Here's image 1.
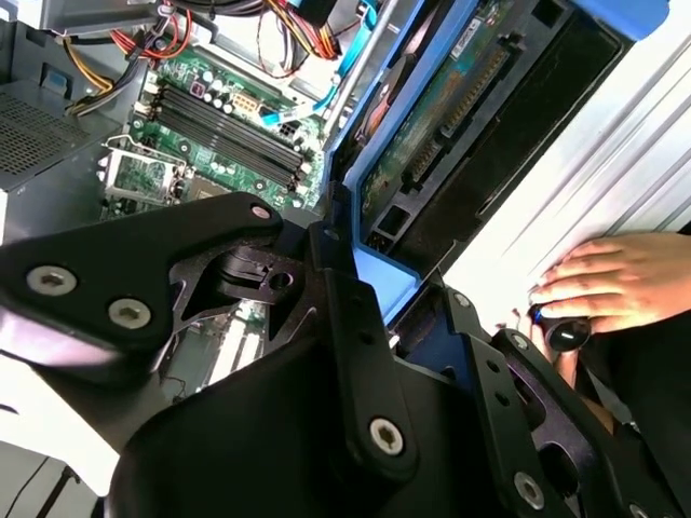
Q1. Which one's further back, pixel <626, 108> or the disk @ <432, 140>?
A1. pixel <626, 108>

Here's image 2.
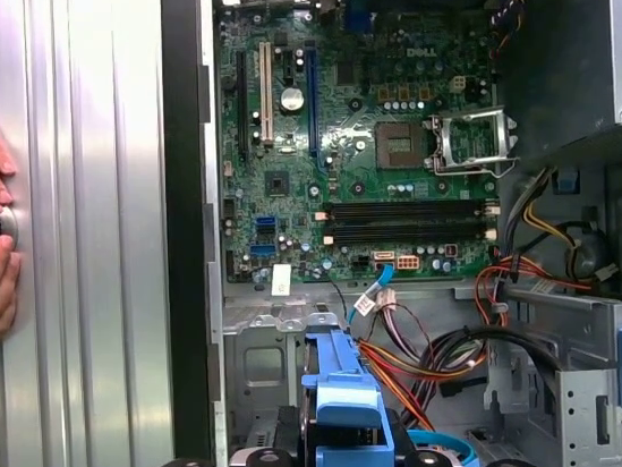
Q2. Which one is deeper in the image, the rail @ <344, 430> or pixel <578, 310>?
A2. pixel <578, 310>

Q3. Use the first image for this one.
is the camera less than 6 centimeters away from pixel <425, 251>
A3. nope

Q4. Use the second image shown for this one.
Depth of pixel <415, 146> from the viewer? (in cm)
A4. 40.6 centimeters

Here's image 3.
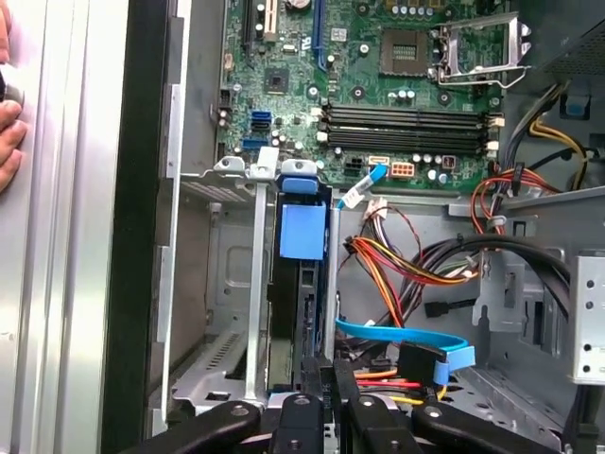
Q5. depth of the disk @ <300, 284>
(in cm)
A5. 18.9 centimeters

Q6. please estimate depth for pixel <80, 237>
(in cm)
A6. 34.9 centimeters

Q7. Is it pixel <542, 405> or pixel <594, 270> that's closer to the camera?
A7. pixel <594, 270>

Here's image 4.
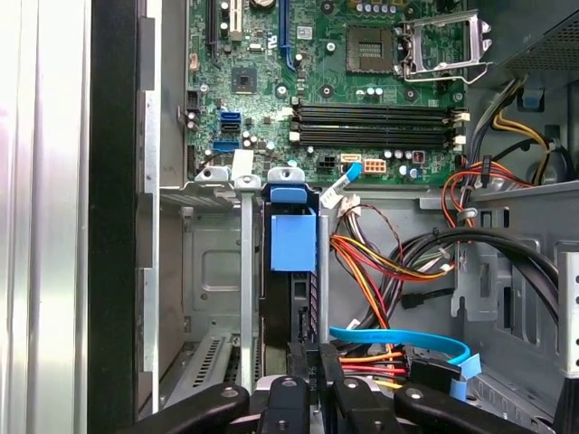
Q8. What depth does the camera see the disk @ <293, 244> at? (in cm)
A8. 16.9 centimeters

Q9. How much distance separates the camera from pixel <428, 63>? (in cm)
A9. 31.9 centimeters

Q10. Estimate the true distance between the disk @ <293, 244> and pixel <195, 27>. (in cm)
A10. 24.3 centimeters

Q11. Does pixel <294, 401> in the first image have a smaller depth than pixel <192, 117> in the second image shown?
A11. yep

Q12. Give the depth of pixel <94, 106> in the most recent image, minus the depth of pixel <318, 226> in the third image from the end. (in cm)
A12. -25.4 centimeters

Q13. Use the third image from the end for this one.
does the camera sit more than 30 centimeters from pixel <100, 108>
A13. yep

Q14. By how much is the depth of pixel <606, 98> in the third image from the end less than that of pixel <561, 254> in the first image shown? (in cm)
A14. 18.4 centimeters

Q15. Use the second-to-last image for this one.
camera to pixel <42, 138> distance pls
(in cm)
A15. 35.1 centimeters

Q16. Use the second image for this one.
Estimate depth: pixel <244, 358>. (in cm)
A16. 41.1 centimeters

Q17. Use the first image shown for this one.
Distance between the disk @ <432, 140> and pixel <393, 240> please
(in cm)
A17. 3.3 centimeters

